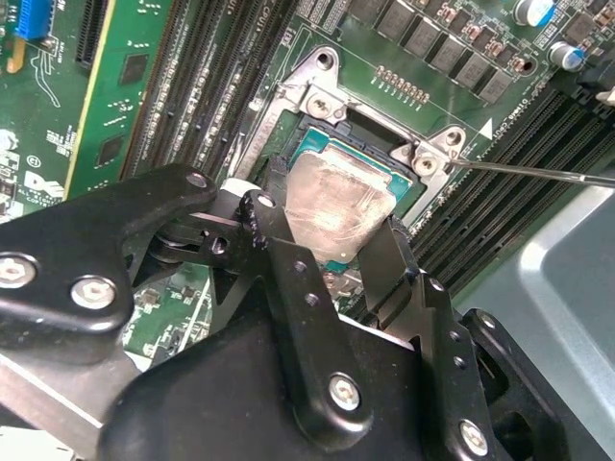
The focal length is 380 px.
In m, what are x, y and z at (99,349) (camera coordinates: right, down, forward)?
(-0.031, 0.018, 0.058)

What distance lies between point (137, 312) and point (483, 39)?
196 millimetres

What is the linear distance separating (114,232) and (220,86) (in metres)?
0.08

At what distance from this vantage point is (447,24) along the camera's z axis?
12.0 cm

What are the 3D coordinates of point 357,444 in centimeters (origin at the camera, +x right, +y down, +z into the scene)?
(0.9, 3.5, 6.2)

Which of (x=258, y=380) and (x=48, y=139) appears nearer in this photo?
(x=258, y=380)

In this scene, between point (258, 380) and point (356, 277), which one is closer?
point (258, 380)

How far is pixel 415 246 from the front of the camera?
171 mm

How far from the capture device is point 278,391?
64 millimetres

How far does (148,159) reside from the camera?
146mm

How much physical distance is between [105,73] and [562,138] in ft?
0.51

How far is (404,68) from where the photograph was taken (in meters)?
0.13

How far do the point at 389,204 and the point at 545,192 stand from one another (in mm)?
69

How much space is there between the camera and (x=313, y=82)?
0.424 feet

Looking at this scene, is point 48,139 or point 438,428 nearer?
point 438,428

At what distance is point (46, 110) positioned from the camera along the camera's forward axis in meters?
0.14

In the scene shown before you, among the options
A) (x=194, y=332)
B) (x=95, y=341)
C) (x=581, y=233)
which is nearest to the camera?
(x=95, y=341)

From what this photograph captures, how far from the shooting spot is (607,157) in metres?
0.15

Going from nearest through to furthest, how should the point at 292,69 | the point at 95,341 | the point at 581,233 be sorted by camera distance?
the point at 95,341
the point at 292,69
the point at 581,233

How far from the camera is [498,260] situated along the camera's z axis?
177 mm

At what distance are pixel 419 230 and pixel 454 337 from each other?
0.256 ft

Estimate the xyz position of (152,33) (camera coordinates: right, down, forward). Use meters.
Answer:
(-0.046, -0.059, 0.113)
